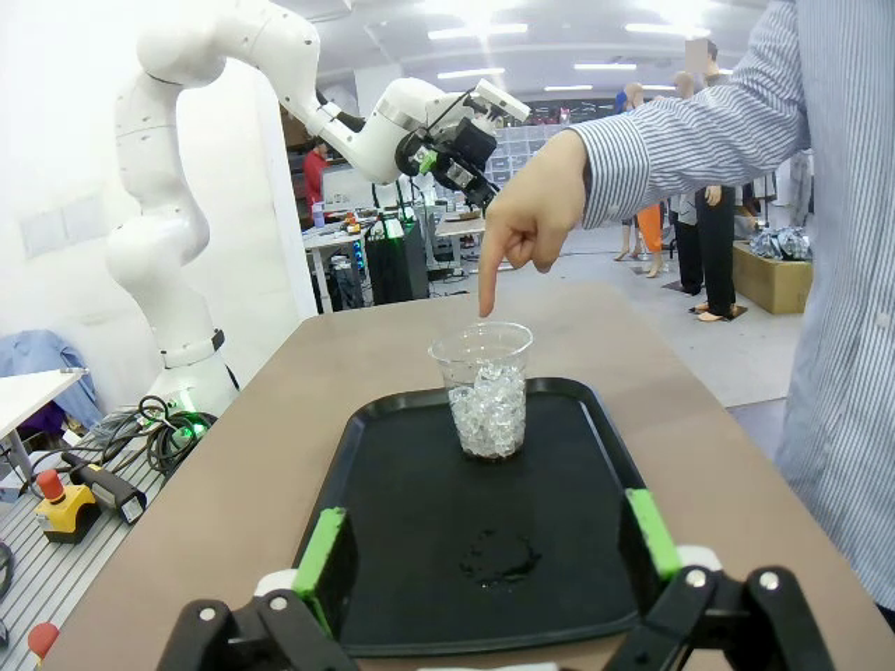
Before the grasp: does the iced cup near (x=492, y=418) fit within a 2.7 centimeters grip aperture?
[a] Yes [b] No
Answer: b
